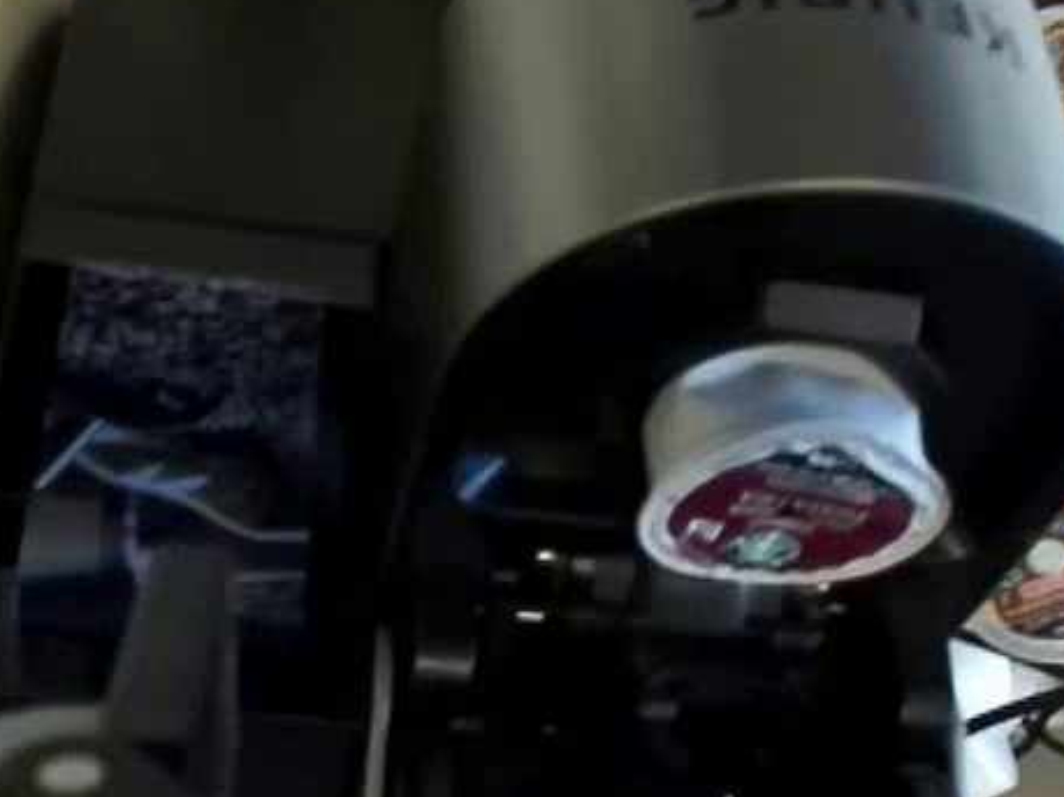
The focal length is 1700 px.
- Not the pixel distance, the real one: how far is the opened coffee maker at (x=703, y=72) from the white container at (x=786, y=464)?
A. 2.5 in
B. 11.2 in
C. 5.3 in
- A
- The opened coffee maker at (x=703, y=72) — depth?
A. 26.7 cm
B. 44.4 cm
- A
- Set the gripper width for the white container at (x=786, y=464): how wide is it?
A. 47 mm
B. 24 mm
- A
